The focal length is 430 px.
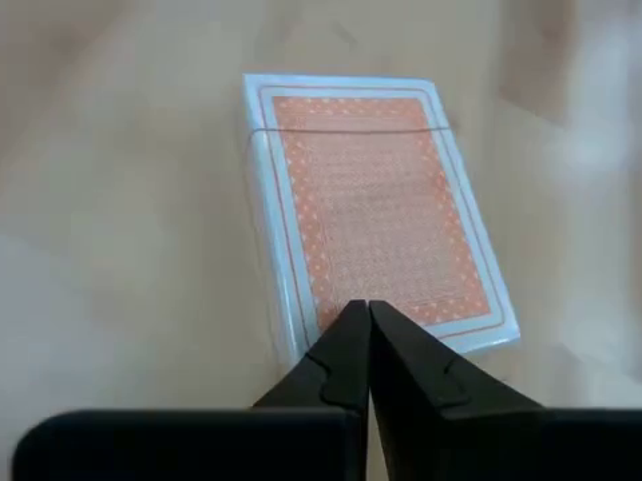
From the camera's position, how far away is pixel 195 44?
4.54 inches

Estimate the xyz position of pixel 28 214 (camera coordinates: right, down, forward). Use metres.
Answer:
(-0.063, -0.006, 0.094)

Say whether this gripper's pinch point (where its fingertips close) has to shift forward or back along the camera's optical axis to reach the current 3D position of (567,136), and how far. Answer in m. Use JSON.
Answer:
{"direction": "forward", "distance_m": 0.026}

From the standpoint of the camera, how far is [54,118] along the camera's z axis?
0.101 m

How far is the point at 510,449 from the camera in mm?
38

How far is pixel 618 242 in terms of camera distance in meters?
0.127

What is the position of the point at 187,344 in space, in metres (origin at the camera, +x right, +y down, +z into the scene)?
(-0.028, 0.022, 0.093)

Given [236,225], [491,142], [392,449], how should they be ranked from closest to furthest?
[392,449] < [236,225] < [491,142]

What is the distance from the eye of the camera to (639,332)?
0.392 feet

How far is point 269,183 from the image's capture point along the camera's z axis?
0.350 ft

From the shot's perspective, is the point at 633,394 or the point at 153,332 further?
the point at 633,394

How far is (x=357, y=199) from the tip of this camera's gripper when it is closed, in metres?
0.031

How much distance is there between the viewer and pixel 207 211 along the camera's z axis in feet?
0.336

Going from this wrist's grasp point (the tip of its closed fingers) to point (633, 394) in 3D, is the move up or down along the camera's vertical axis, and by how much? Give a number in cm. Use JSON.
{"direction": "down", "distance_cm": 2.1}

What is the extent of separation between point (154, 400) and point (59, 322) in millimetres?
25

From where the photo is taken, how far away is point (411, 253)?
0.363 ft

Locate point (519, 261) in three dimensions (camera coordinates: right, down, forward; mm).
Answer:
(55, 6, 118)

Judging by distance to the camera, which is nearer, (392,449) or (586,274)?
(392,449)

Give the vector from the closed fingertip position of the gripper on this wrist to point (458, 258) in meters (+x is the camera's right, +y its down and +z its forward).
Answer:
(0.024, -0.015, 0.005)

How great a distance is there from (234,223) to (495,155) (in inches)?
3.10

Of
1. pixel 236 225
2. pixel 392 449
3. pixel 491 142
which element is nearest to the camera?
pixel 392 449

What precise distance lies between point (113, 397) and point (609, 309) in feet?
0.420

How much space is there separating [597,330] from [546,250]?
2.6 centimetres

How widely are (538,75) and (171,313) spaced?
0.134 m

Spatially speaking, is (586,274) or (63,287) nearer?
(63,287)

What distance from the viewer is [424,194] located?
117mm

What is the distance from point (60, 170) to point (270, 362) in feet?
0.209
